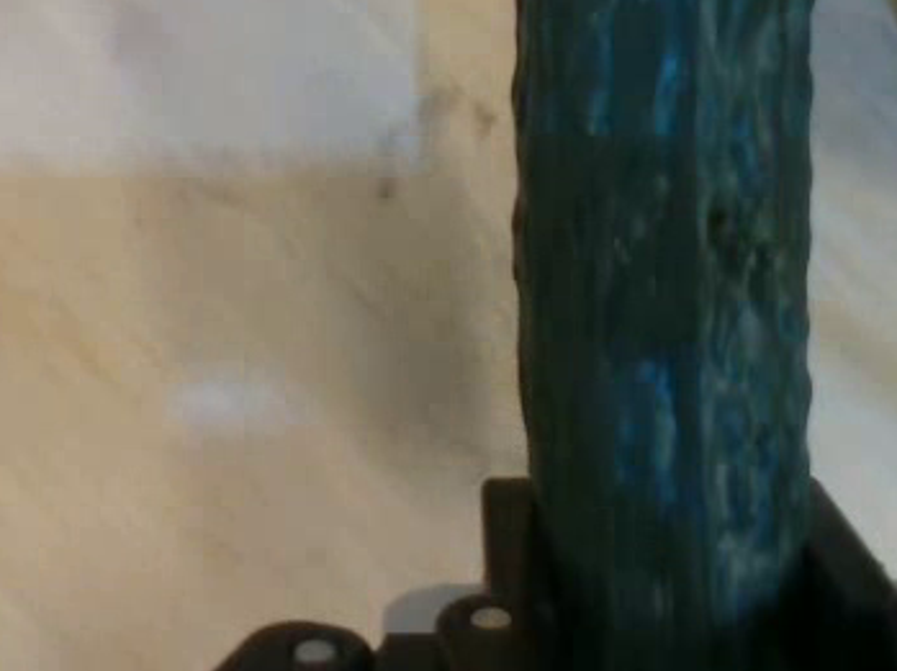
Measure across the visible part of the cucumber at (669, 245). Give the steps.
Physical size ~ 2.8 cm
Endpoints: (517, 245), (808, 245)
Apparent size = 808 - 517 = 291 px
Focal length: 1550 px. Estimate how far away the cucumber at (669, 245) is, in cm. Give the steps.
Depth = focal length * physical size / apparent size = 1550 * 2.8 / 291 = 14.9 cm
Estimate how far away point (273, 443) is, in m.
0.231
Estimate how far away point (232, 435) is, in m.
0.231
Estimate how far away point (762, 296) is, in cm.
14.8
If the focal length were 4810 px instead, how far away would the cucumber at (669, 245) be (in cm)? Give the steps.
Depth = focal length * physical size / apparent size = 4810 * 2.8 / 291 = 46.3 cm
